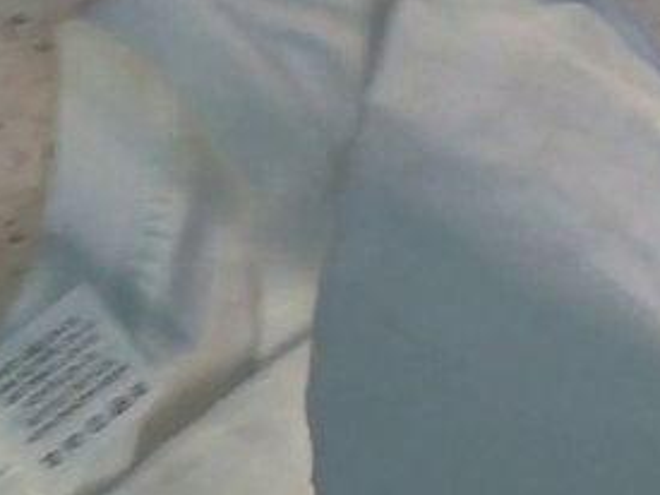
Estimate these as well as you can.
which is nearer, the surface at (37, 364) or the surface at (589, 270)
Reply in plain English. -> Going with the surface at (37, 364).
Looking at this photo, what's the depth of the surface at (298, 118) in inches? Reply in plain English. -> The camera is 8.5 inches from the surface at (298, 118).
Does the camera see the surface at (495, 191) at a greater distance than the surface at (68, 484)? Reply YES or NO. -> YES
